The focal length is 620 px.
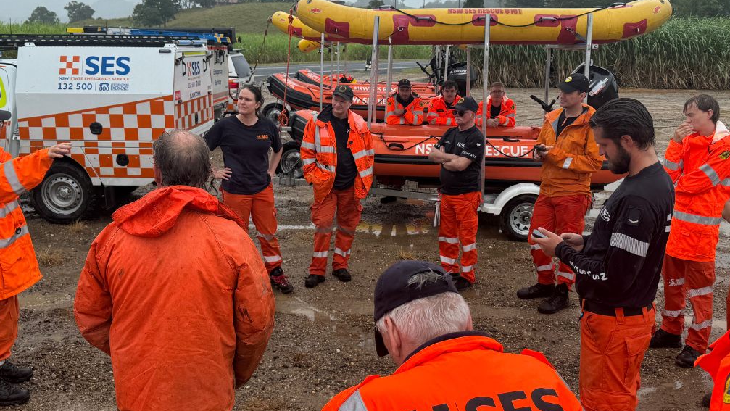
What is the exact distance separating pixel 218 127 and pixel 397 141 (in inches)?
99.8

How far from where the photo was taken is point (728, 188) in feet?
14.7

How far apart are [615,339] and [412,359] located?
1.85 m

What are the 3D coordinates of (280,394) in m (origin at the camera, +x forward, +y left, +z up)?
(4.02, 0.54, -1.21)

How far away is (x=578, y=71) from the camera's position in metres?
7.03

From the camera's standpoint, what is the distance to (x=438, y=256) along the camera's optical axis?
270 inches

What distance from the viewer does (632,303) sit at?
2.88 meters

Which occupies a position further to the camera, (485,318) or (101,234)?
(485,318)

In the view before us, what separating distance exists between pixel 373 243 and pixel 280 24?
7.91 m

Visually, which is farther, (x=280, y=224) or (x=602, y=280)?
(x=280, y=224)

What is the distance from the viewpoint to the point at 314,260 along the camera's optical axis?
5.89 m

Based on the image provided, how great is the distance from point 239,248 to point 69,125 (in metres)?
5.60

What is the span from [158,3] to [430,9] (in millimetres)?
75699

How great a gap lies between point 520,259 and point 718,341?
5083 millimetres

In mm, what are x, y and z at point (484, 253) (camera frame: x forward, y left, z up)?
(6889, -1317, -525)

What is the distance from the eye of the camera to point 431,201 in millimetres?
7512

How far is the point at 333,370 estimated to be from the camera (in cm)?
436

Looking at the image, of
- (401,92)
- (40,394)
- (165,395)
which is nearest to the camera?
(165,395)

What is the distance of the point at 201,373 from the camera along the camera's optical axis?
217 centimetres

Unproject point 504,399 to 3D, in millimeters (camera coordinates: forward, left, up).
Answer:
(1328, -294, -409)

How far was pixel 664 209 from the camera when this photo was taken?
2.83 meters

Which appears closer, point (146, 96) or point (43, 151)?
point (43, 151)

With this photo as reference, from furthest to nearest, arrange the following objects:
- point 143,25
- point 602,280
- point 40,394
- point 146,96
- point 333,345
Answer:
point 143,25 > point 146,96 > point 333,345 > point 40,394 > point 602,280
